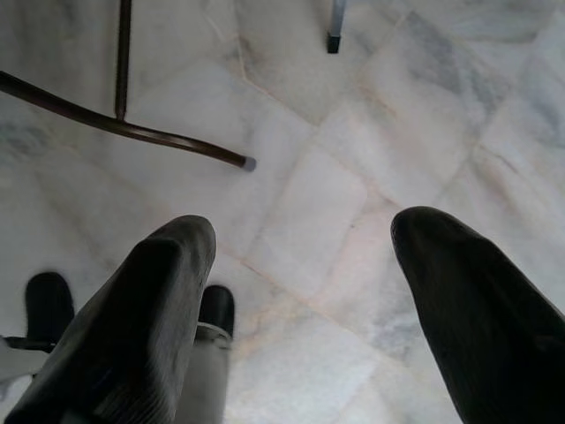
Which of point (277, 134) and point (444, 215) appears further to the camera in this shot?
point (277, 134)

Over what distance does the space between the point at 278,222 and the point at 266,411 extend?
1.091 feet

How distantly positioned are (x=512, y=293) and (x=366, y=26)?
78.8 cm

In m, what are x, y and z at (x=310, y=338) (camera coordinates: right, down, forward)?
(0.052, 0.235, 0.643)

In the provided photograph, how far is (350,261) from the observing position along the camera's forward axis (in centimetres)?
66.8

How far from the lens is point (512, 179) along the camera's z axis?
2.407 feet

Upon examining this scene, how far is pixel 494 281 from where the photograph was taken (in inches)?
2.56

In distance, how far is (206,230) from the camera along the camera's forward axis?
9.8cm

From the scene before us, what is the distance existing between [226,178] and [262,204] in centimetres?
8.3

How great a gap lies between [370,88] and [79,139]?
0.569 meters

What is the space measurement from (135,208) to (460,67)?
2.356 feet

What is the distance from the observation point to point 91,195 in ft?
2.117

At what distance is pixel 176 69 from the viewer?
0.683 m

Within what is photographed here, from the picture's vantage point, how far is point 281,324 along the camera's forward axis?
0.641 metres

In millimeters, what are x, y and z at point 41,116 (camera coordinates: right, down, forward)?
(-448, -173, 659)

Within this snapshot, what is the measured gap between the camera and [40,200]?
637 millimetres

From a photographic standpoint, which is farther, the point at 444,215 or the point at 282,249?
the point at 282,249

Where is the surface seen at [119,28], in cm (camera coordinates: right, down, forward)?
(-25.3, -28.2, 55.4)

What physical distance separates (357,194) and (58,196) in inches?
21.73

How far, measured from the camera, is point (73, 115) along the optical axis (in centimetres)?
47.3
